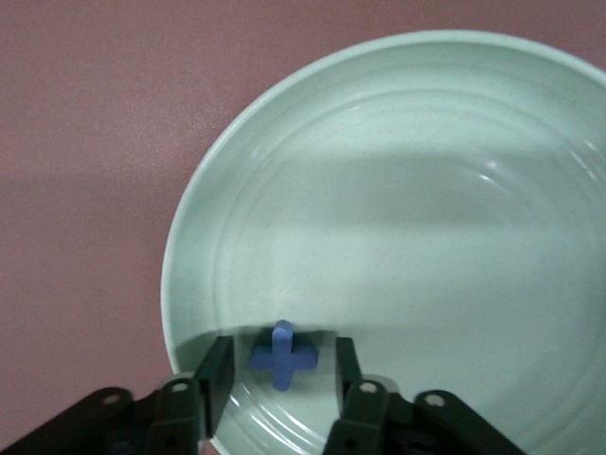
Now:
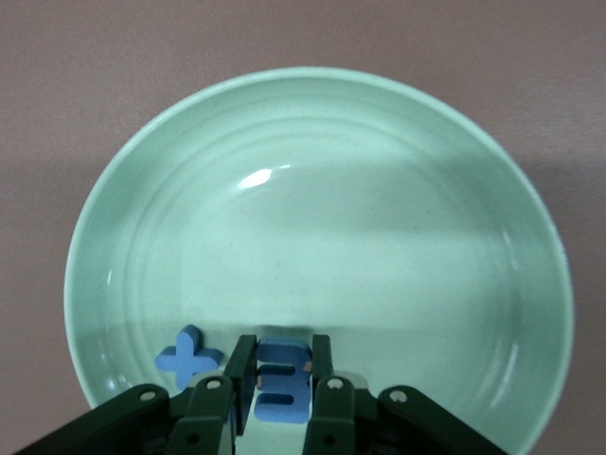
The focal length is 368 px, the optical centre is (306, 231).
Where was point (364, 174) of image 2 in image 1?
[470, 149]
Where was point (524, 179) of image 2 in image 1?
out of view
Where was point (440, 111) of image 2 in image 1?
[577, 69]
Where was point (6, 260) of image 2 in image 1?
[83, 263]
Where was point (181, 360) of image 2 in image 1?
[277, 358]
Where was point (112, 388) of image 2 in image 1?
hidden
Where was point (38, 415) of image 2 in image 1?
hidden
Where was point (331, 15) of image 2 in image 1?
out of view
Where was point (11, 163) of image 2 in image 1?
[87, 160]
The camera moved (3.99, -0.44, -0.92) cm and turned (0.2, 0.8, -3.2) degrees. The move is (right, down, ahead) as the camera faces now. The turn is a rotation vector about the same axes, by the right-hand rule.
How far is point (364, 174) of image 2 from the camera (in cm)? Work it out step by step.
Match in image 1: (470, 149)
Lens distortion: small
With the camera's turn undone = (470, 149) rotated by (-0.2, -0.8, 3.2) degrees = (468, 160)
Disparity in x = 468 − 364 = 104 px
Pixels from centre = 468 − 306 = 162 px
Depth = (focal length × move right − pixels from centre × move ahead) / disparity = (368 × 3.99 − 162 × (-0.92)) / 104 = (1468.32 − (-149.04)) / 104 = 1617.36 / 104 = 15.6 cm
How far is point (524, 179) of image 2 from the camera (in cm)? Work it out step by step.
Match in image 1: out of view, so can't triangulate
Depth by eye ≈ 12.6 cm
